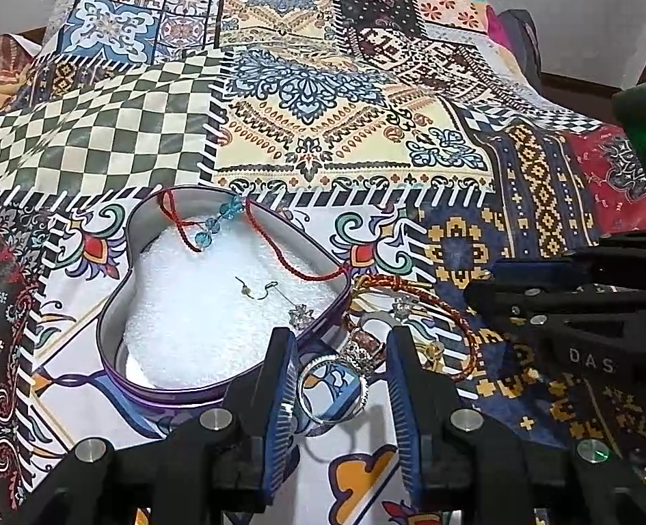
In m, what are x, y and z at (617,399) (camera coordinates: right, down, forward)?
(0.148, 0.073, 0.167)

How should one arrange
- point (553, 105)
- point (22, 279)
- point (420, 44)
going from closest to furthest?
point (22, 279) < point (553, 105) < point (420, 44)

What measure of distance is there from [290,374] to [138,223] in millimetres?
109

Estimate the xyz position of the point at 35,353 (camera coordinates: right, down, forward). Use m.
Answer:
(-0.133, 0.044, 0.158)

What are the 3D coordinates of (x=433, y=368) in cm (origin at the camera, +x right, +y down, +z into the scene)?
(5.0, 4.9, 18.4)

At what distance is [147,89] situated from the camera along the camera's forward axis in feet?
0.826

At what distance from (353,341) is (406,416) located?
100 millimetres

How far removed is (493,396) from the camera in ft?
0.580

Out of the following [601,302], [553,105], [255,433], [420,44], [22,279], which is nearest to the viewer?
[255,433]

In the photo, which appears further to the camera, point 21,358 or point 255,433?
point 21,358

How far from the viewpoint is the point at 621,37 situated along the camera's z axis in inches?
57.31

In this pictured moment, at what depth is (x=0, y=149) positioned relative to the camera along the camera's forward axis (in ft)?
0.827

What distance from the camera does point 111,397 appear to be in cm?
15.2

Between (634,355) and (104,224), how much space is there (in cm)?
23.7

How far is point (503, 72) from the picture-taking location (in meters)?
0.555

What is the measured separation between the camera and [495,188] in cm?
24.6

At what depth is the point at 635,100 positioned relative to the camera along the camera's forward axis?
0.291ft

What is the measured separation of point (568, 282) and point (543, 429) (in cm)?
7.7

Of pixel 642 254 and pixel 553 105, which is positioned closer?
pixel 642 254

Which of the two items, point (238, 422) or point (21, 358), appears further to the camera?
point (21, 358)

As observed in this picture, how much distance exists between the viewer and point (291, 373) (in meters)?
0.111

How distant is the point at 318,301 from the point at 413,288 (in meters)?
0.066
